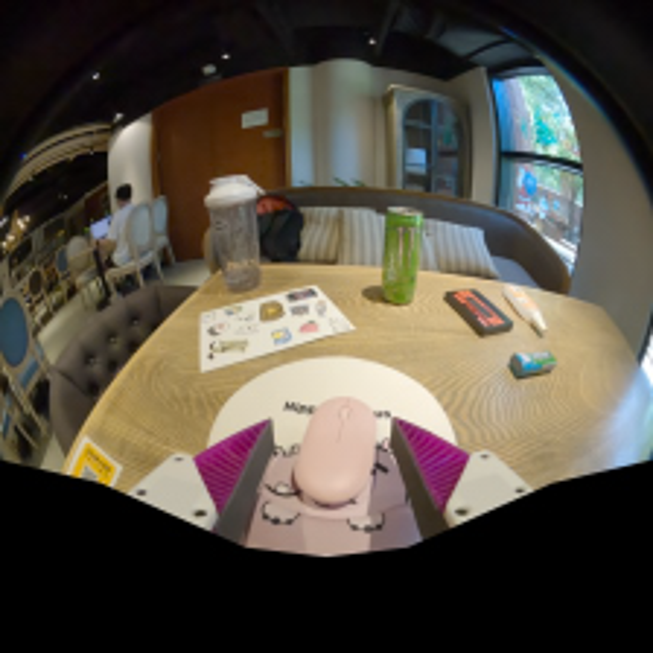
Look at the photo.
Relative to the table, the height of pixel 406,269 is 61 mm.
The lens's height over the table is 214 mm.
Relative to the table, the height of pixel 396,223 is 132 mm.
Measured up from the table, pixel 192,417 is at 0 mm.
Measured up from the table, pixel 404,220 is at 137 mm.
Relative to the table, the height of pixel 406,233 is 118 mm.
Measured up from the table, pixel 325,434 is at 28 mm.
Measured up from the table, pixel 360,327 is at 0 mm.
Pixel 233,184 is 201 mm above the table.
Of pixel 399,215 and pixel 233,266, pixel 233,266 is lower.
